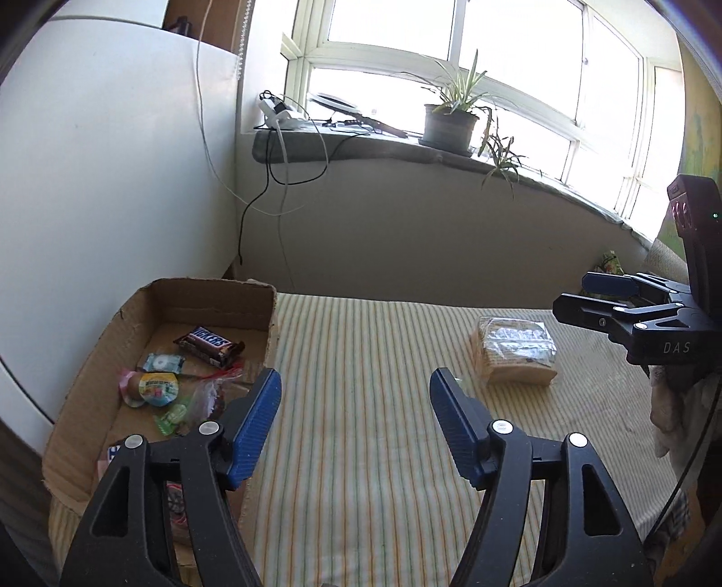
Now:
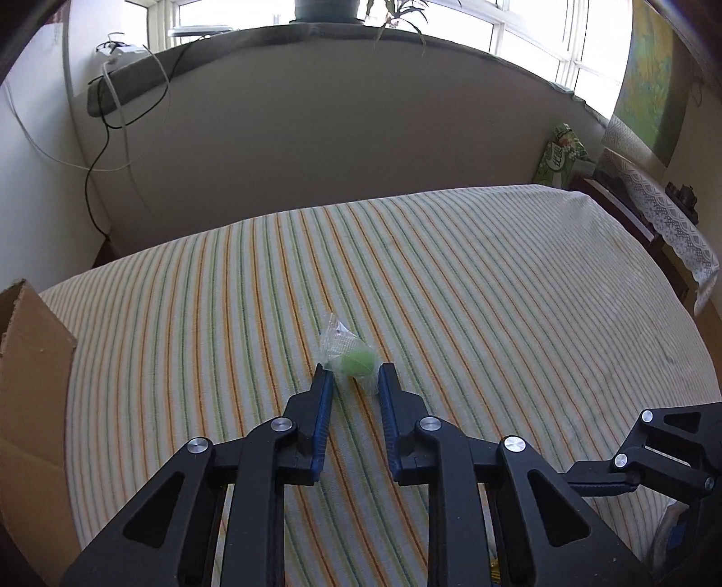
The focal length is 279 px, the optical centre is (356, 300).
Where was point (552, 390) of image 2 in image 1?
[537, 418]
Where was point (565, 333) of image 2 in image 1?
[551, 395]
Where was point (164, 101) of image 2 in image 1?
[320, 177]
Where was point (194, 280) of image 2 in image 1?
[373, 327]
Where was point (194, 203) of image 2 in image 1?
[320, 263]
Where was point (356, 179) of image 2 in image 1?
[442, 279]
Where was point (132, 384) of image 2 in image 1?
[337, 368]
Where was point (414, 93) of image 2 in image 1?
[497, 221]
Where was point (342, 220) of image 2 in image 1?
[449, 317]
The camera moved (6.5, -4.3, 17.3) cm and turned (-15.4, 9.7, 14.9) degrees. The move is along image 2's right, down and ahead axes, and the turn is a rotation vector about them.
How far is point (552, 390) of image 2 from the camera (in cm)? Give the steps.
Match in image 1: (537, 418)
Lens distortion: too large to triangulate
Estimated depth ≈ 12.3 cm
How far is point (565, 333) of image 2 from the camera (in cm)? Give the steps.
Match in image 1: (551, 395)
Lens distortion: too large to triangulate
Estimated depth ≈ 14.6 cm
